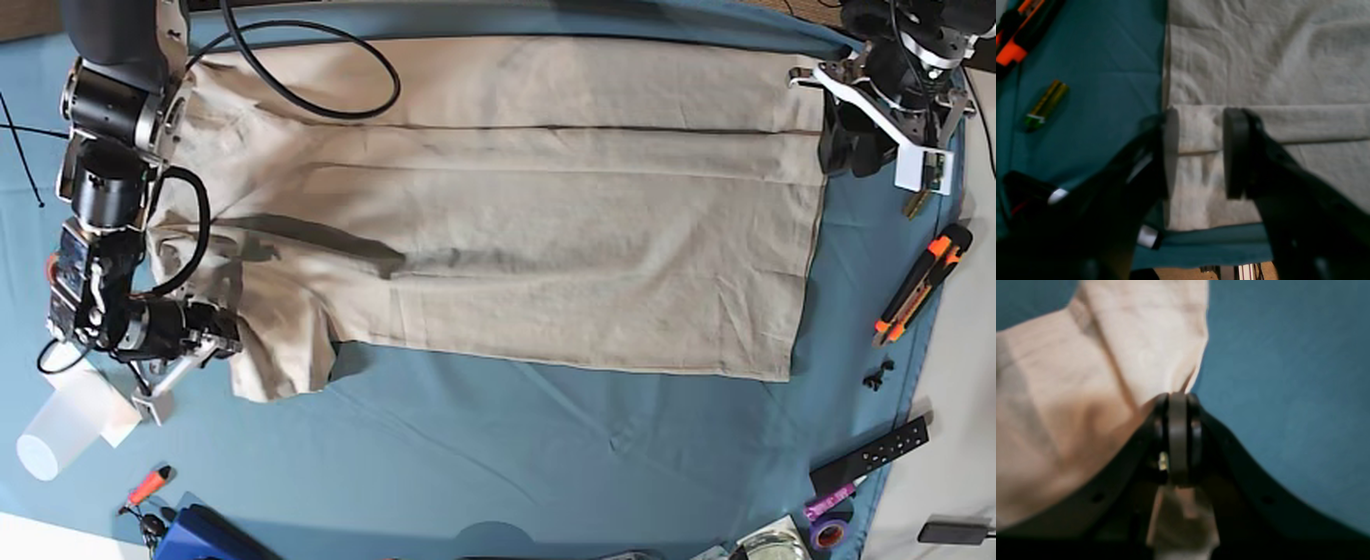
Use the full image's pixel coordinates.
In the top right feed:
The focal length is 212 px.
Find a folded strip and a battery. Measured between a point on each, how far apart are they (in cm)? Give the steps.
Folded strip: pixel (1305, 124), depth ≈ 22.9 cm
Battery: pixel (1047, 105), depth ≈ 20.1 cm
Difference in the image plane ≈ 26.0 cm
Depth difference = 22.9 - 20.1 = 2.8 cm
Distance = √(difference in the image plane² + depth difference²) = √(26.0² + 2.8²) = 26.2 cm
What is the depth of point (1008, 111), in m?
0.20
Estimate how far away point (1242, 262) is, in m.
0.20
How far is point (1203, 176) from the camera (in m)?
0.21
